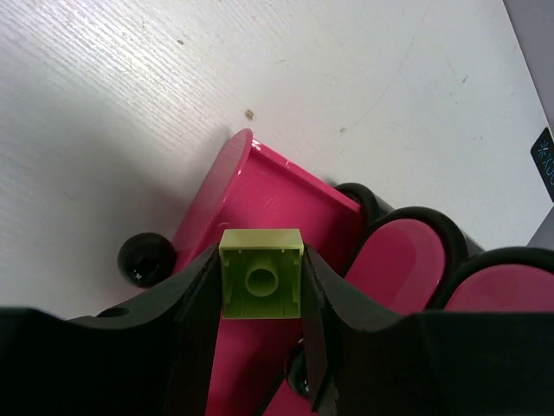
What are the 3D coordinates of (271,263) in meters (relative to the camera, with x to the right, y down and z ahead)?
(-0.002, 0.020, 0.133)

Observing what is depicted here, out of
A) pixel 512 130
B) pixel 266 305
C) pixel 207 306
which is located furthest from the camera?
pixel 512 130

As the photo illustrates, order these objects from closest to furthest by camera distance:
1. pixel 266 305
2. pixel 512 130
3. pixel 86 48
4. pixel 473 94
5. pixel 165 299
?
pixel 165 299, pixel 266 305, pixel 86 48, pixel 473 94, pixel 512 130

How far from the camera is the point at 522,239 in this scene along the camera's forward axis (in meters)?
0.406

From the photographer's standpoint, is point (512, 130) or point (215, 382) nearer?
point (215, 382)

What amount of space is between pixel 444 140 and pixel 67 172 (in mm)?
287

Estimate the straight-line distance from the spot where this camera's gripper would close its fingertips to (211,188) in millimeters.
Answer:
60

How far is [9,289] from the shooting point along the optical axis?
0.181 m

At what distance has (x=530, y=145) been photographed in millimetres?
357

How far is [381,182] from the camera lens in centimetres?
27.8

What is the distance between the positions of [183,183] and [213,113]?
0.149ft

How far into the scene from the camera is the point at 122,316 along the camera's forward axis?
6.9 centimetres

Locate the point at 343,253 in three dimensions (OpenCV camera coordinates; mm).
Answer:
(48, 30, 249)

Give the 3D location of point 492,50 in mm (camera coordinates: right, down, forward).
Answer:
(187, -141, 291)

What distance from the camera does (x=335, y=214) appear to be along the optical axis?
0.239 m

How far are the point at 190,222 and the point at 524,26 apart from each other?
0.331 meters

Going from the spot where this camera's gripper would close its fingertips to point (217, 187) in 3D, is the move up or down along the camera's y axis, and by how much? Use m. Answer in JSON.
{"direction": "up", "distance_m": 0.030}

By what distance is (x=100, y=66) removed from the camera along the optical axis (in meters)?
0.170

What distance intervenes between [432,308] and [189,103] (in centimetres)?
16.5

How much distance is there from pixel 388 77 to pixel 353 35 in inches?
1.69

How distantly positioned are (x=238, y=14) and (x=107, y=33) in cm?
7.1

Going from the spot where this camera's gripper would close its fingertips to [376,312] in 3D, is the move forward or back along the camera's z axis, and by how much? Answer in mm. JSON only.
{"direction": "back", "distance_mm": 74}

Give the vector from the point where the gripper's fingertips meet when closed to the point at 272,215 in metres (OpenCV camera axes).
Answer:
(0.003, -0.015, 0.074)

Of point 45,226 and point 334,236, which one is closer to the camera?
point 45,226

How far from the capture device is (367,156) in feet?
0.864

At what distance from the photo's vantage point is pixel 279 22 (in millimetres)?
203
